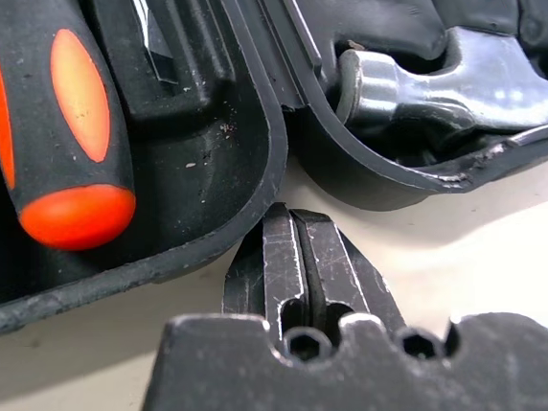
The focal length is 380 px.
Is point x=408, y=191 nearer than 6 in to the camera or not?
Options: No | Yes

Yes

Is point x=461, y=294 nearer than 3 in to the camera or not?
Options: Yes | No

No

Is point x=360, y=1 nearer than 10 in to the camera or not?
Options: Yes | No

Yes

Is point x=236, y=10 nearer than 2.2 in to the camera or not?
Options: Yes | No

No

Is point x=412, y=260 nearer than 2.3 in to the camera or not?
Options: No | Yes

No

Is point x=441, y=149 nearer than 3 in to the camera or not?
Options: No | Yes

No

